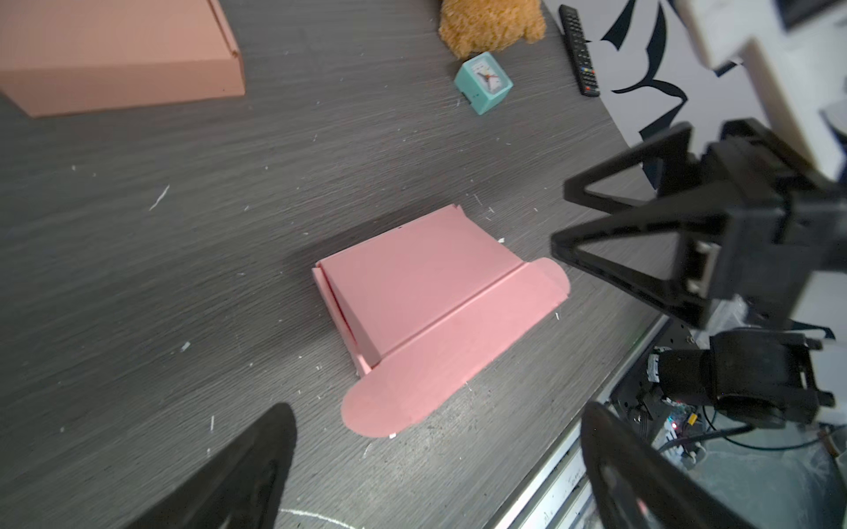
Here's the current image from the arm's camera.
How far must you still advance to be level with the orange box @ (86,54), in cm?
19.4
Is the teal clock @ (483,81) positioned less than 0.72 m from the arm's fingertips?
Yes
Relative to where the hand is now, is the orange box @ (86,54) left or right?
left
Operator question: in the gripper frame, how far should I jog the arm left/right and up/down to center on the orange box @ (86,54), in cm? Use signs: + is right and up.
(-25.0, 11.1)
